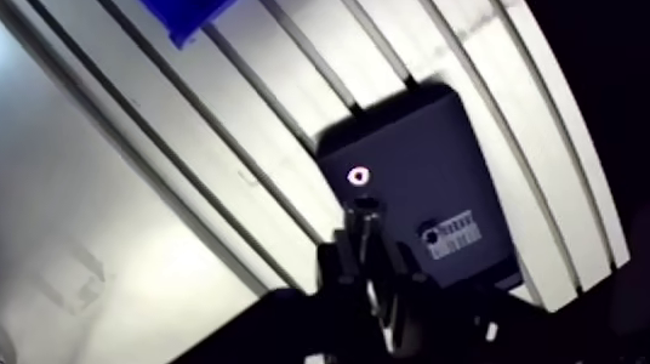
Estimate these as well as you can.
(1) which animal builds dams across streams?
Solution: Beavers build dams across streams.
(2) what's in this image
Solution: A dark rounded box with a small white label sits on a pale slatted surface, with black gripper parts in front of it and a bit of something blue at the top edge.
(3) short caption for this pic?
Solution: Dark box on pale slats
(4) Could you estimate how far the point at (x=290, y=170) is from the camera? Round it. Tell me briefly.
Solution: The depth of the point at (x=290, y=170) is 40 cm.
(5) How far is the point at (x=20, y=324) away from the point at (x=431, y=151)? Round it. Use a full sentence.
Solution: The real-world distance between the point at (x=20, y=324) and the point at (x=431, y=151) is approximately 51 cm.
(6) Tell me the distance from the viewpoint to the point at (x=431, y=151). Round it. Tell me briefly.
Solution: The scene depth at the point at (x=431, y=151) is 39 cm.
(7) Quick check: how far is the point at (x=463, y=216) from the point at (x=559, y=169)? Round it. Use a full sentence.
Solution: The point at (x=559, y=169) lies at a distance from the point at (x=463, y=216) of about 11 cm.
